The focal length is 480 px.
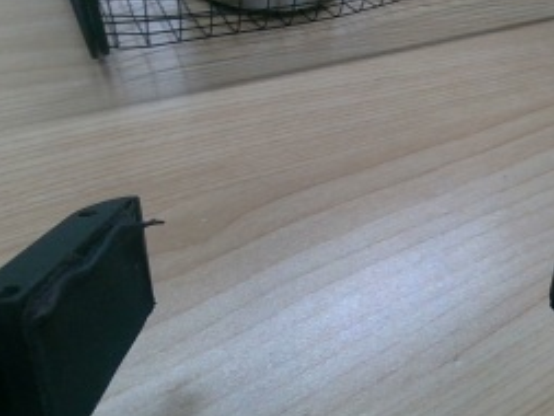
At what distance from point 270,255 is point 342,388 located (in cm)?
4.9

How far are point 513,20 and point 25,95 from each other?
0.247m

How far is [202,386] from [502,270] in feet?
0.355

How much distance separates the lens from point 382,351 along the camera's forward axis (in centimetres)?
14.2

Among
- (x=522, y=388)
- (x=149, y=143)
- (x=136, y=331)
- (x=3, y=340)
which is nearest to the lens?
(x=3, y=340)

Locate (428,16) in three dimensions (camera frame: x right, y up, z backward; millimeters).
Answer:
(82, 103, -253)

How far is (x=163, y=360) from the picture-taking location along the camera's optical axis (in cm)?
13.6

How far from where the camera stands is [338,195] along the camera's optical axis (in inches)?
6.92

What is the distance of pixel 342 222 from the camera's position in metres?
0.169

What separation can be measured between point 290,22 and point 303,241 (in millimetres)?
126

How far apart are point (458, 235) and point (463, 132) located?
5.6 centimetres

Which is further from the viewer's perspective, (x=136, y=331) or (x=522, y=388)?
(x=522, y=388)

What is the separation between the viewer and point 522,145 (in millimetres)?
200

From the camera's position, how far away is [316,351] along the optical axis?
0.140m

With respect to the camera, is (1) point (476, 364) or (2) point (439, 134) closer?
(1) point (476, 364)

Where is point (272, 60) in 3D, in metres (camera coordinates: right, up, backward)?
(-0.001, 0.067, -0.220)

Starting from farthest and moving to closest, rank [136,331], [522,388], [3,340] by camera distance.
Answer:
[522,388] > [136,331] > [3,340]

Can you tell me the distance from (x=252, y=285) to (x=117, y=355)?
69 mm

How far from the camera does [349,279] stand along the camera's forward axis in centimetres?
15.6

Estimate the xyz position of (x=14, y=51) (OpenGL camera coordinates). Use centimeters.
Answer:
(-10.7, 6.4, -20.9)

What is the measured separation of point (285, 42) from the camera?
228 millimetres

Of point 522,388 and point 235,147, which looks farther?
point 235,147

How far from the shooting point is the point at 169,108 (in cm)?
19.6
